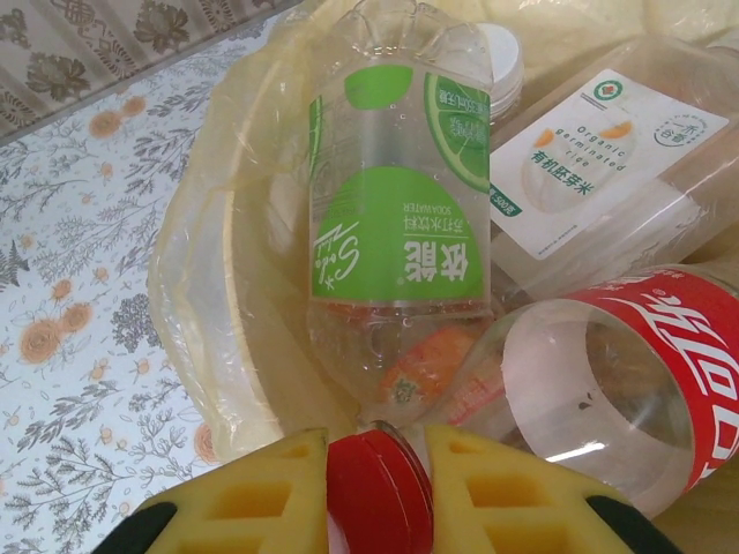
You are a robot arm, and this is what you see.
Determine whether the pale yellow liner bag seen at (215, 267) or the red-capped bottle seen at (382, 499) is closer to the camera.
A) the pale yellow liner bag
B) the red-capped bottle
B
